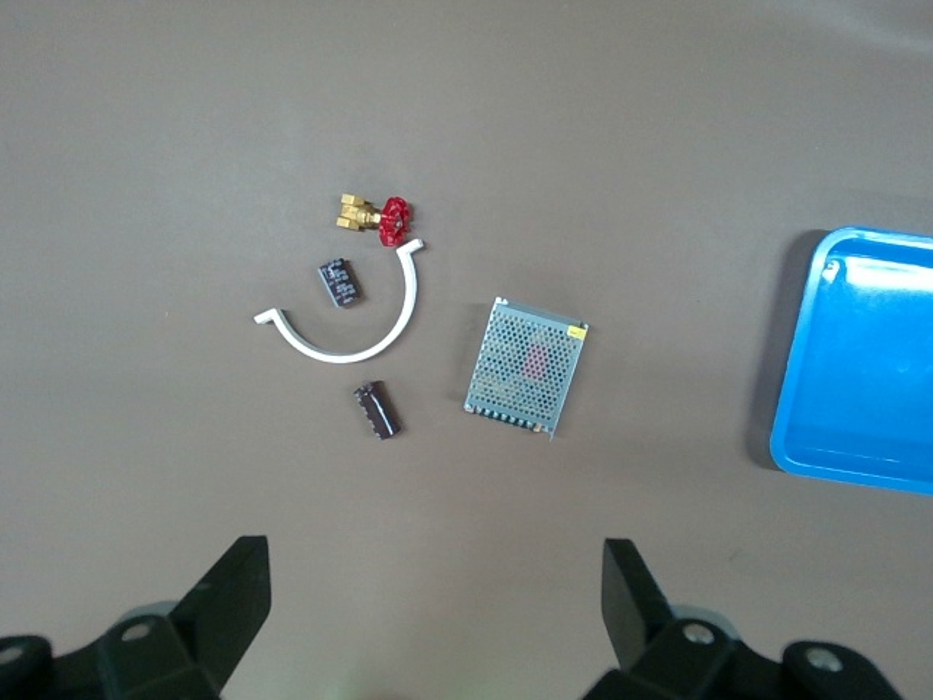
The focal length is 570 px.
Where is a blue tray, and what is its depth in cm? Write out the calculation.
Pixel: (853, 422)
Endpoints: (849, 481), (885, 233)
Apparent size = sqrt((885 - 849)**2 + (481 - 233)**2) = 251 px
Physical size ~ 26.0 cm
Depth = focal length * physical size / apparent size = 570 * 26.0 / 251 = 59.0 cm
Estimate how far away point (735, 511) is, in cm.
64.1
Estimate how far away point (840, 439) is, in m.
0.62
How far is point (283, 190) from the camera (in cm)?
61.2
